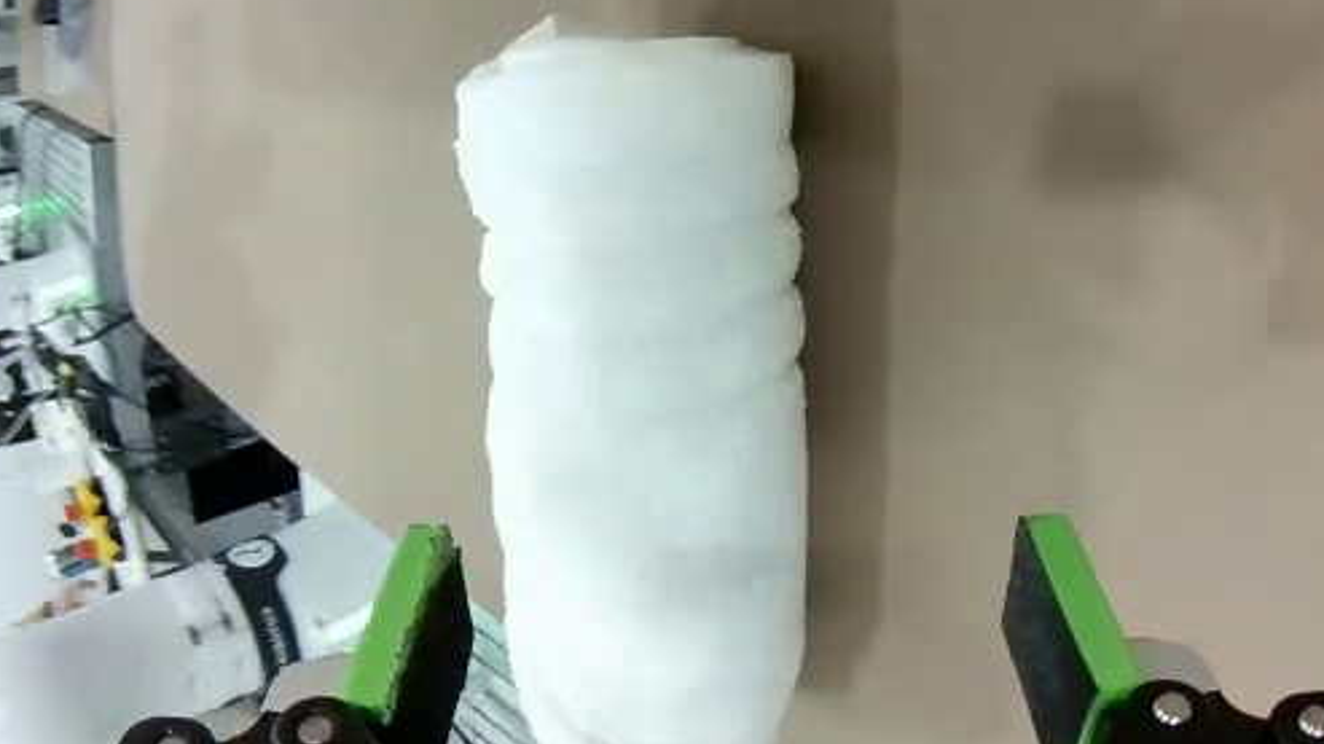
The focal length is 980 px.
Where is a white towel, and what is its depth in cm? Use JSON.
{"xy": [645, 466], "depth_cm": 22.1}
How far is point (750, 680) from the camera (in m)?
0.245
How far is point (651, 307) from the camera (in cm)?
21.2
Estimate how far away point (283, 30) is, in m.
0.444
